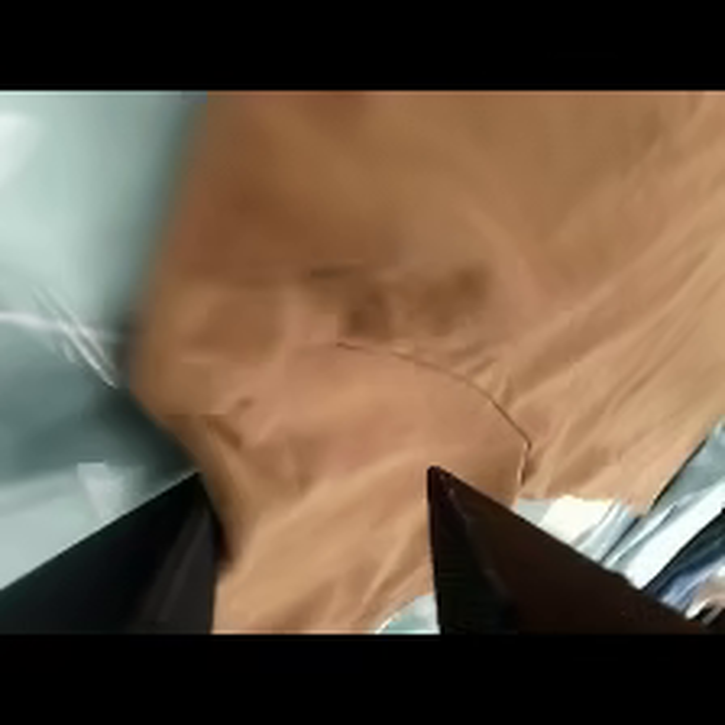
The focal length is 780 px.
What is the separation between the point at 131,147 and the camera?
0.10 metres

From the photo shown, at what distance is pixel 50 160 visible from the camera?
100 millimetres

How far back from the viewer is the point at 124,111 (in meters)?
0.10
